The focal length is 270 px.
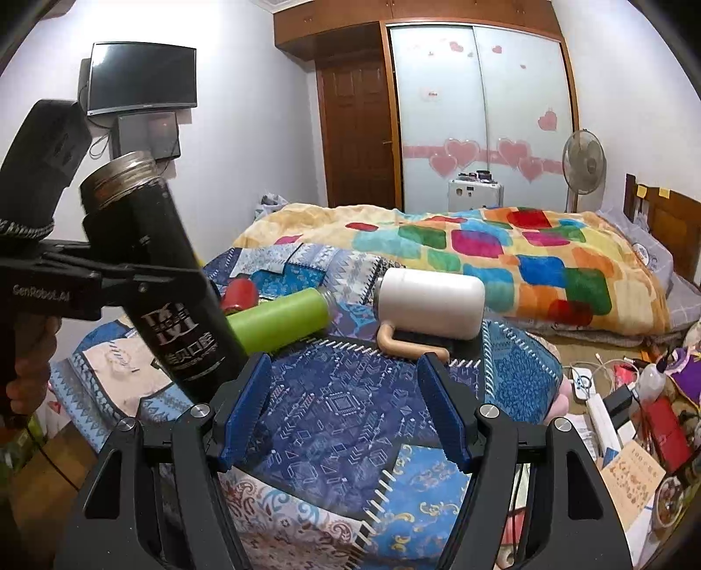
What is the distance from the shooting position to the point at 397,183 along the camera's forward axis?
201.4cm

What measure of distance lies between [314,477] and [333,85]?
317.5 centimetres

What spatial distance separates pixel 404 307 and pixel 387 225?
0.568m

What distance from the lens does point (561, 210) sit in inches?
61.21

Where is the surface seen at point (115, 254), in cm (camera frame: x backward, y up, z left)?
(-10.7, 2.0, 12.3)

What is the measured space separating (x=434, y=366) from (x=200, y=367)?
5.25 inches

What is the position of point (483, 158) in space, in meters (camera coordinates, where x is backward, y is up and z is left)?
(-1.686, 1.008, -1.073)

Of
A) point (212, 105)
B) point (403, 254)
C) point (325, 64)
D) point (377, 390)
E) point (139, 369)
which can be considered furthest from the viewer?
point (325, 64)

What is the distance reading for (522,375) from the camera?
321 millimetres

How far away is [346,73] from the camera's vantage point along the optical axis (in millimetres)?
2185

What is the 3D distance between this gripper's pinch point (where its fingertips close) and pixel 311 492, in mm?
131

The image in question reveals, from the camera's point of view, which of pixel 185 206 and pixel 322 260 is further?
pixel 185 206

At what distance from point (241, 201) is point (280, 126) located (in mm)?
891

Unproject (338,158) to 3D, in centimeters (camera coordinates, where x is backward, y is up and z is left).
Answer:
(-271.1, 144.6, 4.6)

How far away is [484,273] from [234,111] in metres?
1.924

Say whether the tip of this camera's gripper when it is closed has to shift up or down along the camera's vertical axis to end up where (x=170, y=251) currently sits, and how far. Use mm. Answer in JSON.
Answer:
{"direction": "up", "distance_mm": 58}

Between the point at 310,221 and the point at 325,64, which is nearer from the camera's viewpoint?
the point at 310,221

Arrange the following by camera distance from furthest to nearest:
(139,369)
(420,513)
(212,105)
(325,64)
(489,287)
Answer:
(325,64) → (212,105) → (489,287) → (139,369) → (420,513)

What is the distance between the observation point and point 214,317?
151mm

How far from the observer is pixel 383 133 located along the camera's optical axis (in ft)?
7.865

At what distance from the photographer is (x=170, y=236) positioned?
12.3 cm

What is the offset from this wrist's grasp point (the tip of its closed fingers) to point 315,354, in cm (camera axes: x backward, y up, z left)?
(-20.6, -4.4, 3.6)

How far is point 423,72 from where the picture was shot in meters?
1.517

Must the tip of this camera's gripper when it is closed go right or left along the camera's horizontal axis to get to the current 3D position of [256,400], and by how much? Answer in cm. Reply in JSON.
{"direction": "left", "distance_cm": 3.4}

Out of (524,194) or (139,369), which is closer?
(139,369)

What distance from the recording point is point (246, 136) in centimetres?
170.4

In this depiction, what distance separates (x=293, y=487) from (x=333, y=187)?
3.034m
